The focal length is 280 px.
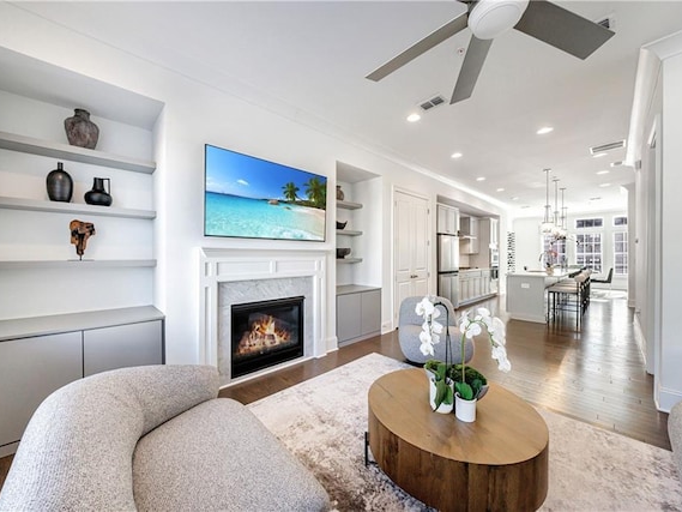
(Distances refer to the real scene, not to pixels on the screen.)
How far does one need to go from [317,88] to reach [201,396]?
114 inches

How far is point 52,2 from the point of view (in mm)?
1855

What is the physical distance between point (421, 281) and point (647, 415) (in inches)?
135

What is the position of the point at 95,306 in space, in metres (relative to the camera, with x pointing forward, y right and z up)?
(2.54, -2.25, -0.46)

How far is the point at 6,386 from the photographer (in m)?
1.79

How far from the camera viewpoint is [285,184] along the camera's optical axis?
10.5 feet

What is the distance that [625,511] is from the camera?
4.76 ft

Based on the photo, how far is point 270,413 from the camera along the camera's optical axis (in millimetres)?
2299

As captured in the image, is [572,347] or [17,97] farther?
[572,347]

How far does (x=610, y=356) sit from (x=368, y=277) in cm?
325

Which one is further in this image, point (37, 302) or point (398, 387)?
point (37, 302)

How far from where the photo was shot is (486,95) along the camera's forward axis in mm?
3046

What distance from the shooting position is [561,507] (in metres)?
1.47

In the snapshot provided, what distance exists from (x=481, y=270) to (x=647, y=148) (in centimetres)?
511

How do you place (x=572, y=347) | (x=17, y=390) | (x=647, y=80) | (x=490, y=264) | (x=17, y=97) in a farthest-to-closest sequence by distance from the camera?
1. (x=490, y=264)
2. (x=572, y=347)
3. (x=647, y=80)
4. (x=17, y=97)
5. (x=17, y=390)

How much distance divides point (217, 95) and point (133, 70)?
2.28ft

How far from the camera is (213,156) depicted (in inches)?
105

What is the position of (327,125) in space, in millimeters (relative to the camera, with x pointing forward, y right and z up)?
(3685, -181, 1702)

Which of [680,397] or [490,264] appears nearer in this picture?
[680,397]

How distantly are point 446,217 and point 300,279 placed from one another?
4463mm

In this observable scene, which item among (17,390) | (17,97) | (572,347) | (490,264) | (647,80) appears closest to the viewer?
(17,390)

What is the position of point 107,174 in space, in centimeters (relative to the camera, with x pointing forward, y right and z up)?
(262, -221, 77)

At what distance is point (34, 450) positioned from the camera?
75cm
